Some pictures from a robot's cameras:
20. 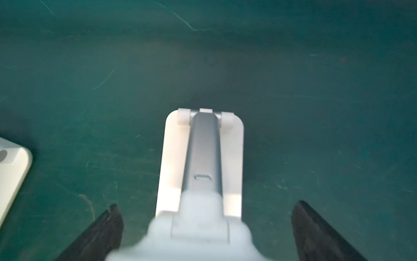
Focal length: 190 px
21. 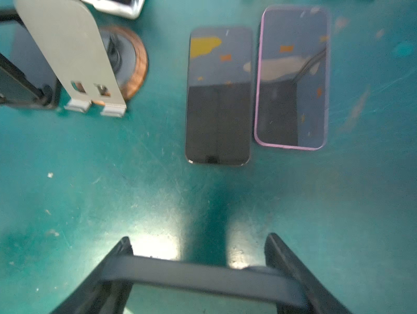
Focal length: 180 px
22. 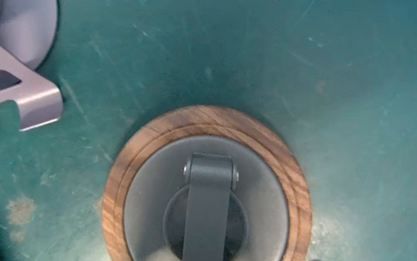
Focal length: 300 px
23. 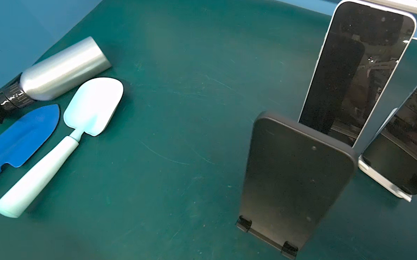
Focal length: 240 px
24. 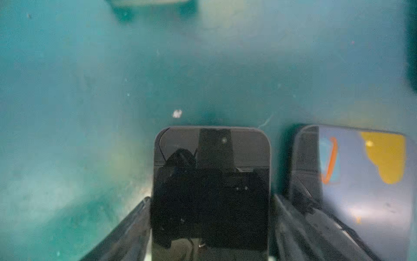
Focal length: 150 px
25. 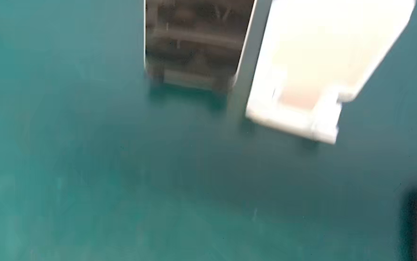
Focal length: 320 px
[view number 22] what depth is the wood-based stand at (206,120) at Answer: 13.2 centimetres
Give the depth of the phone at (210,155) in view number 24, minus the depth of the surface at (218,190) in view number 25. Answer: -16.4 centimetres
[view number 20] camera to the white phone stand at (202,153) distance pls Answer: 11.6 centimetres
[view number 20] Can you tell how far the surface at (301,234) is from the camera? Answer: 9.4 centimetres
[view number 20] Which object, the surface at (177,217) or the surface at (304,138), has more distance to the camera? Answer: the surface at (304,138)
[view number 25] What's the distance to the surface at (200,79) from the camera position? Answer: 24.5 centimetres
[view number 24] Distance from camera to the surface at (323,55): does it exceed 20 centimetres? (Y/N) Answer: N
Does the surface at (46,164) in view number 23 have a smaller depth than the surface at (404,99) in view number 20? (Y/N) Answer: N
